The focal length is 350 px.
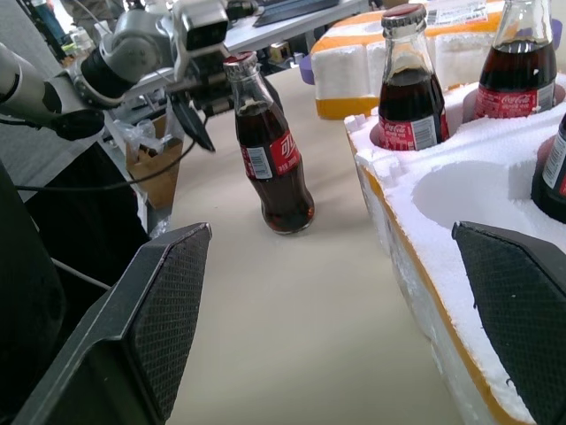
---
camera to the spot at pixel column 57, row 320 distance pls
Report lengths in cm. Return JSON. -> {"estimate_cm": 33}
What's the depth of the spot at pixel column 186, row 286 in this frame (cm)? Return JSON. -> {"estimate_cm": 8}
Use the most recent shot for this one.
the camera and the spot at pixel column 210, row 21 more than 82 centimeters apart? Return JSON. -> {"estimate": false}
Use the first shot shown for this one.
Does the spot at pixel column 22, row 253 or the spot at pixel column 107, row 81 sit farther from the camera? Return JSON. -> {"estimate": "spot at pixel column 107, row 81"}
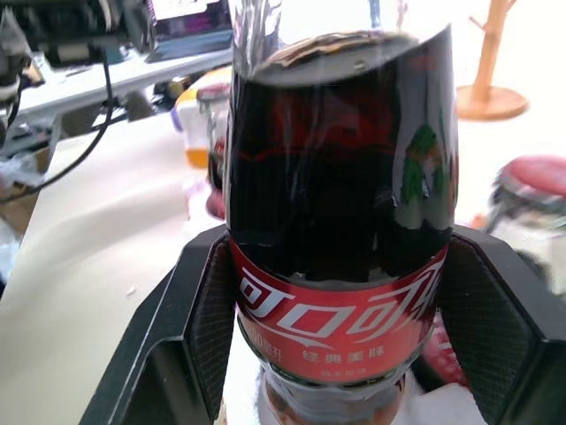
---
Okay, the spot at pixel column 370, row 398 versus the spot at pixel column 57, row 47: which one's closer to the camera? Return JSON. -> {"estimate": "spot at pixel column 370, row 398"}
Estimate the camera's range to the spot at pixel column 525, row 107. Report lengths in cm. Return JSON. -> {"estimate_cm": 54}
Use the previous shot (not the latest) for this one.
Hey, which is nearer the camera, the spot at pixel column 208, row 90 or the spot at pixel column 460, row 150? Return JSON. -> {"estimate": "spot at pixel column 460, row 150"}
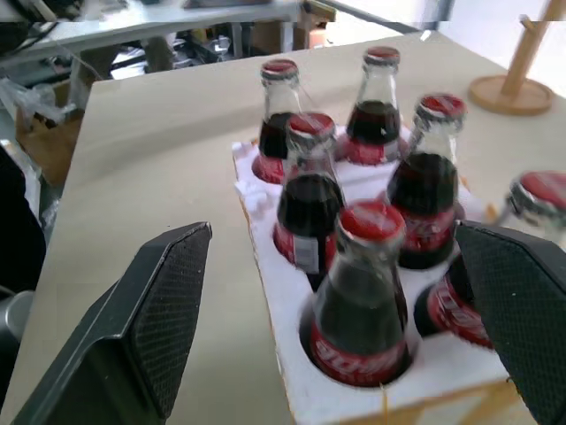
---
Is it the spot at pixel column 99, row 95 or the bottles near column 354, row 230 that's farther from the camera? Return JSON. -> {"estimate": "spot at pixel column 99, row 95"}
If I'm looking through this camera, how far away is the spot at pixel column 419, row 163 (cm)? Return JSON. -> {"estimate_cm": 22}
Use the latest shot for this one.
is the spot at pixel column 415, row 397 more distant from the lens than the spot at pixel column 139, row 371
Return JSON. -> {"estimate": true}
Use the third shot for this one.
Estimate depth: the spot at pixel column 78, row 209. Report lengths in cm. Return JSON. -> {"estimate_cm": 45}
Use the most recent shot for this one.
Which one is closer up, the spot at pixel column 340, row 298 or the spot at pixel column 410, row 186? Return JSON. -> {"estimate": "spot at pixel column 340, row 298"}
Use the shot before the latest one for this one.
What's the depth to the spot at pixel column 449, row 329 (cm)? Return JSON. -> {"estimate_cm": 8}
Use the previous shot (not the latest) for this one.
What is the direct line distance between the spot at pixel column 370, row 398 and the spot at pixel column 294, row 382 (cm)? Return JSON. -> {"estimate_cm": 2}
